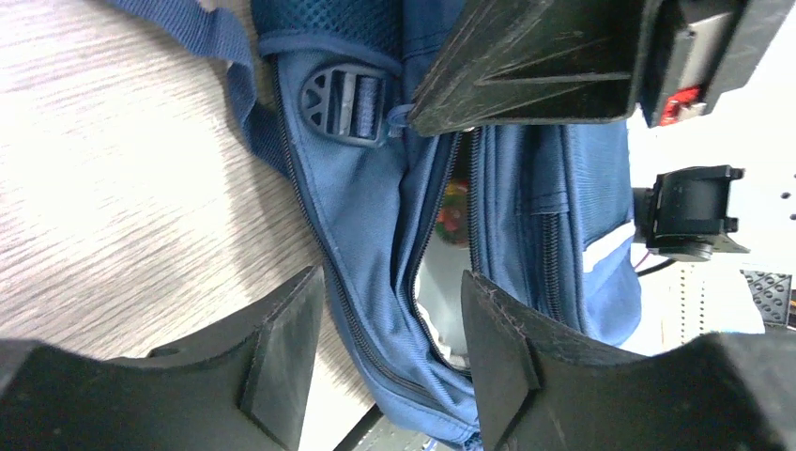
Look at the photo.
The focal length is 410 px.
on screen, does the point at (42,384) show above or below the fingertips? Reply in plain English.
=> In the photo, the point at (42,384) is below the fingertips.
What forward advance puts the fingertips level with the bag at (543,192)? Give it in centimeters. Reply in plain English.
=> 5.8 cm.
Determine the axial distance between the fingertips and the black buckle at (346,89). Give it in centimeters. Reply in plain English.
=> Roughly 7.5 cm ahead of the tips.
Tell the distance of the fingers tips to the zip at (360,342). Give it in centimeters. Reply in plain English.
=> That's about 6.1 cm.
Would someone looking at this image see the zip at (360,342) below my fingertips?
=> Yes.
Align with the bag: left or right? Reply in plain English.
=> Looks like right.
